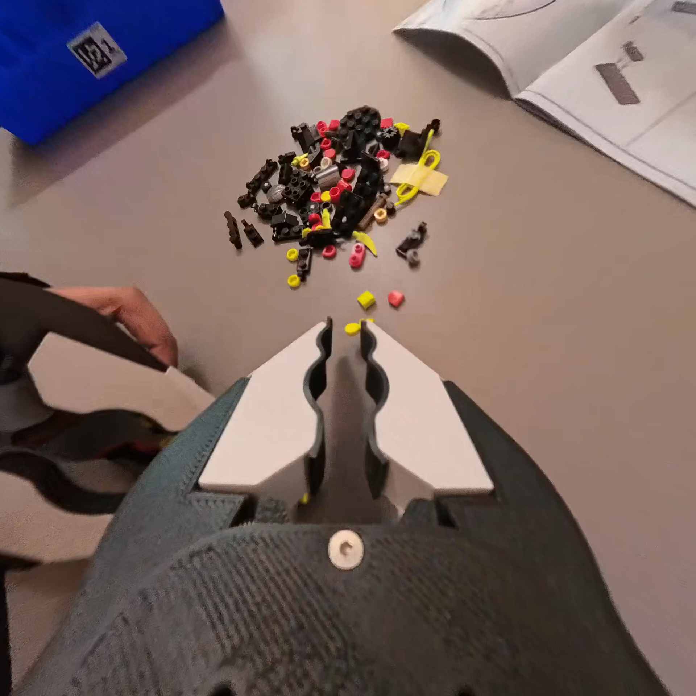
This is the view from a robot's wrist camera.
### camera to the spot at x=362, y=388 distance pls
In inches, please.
6 inches.

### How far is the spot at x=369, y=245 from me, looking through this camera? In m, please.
0.18 metres.

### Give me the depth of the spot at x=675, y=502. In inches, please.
4 inches.

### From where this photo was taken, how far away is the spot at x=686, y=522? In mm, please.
111 millimetres.

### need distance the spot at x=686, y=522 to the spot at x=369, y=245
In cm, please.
19 centimetres.

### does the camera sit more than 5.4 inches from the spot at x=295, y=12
Yes.

